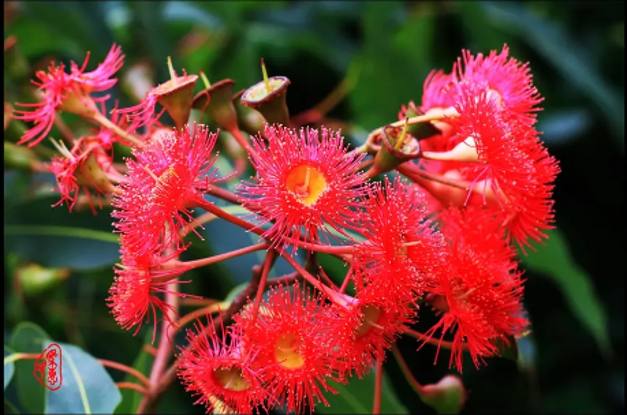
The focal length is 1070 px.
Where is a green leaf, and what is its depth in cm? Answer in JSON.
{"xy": [571, 285], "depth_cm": 49.3}
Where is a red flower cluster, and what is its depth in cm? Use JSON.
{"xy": [157, 216], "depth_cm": 31.9}
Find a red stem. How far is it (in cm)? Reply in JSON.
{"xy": [261, 231], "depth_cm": 32.8}
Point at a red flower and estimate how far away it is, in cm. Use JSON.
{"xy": [477, 285], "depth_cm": 34.0}
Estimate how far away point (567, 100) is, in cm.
66.4
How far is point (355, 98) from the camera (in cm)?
59.4
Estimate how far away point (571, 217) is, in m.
0.63
